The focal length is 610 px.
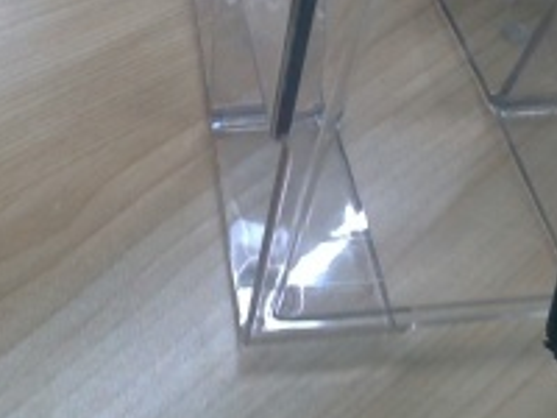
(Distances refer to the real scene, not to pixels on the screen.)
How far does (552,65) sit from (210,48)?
0.126 metres

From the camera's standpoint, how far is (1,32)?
0.211 metres

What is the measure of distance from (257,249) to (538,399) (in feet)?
0.270

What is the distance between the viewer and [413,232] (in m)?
0.184

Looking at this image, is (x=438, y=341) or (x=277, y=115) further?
(x=277, y=115)

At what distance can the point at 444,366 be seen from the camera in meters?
0.161

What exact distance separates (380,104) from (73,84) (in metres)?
0.104

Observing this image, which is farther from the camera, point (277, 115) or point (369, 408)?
point (277, 115)

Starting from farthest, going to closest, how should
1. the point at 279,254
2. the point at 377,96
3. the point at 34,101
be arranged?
the point at 377,96 > the point at 34,101 > the point at 279,254

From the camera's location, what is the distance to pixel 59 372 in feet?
0.475

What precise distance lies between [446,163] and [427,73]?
41 millimetres

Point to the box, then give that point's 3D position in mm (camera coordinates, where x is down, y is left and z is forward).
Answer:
[316,274], at (18, -10, 171)

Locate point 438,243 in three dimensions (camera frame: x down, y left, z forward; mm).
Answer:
(10, -46, 183)

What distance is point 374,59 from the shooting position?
22.6 cm

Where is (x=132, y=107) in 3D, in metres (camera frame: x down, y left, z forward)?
(-0.034, 0.049, 0.198)

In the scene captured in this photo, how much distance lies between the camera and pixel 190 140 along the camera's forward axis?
0.632 ft

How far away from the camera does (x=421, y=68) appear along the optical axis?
226 millimetres

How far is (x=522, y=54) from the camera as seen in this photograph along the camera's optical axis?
0.237 m
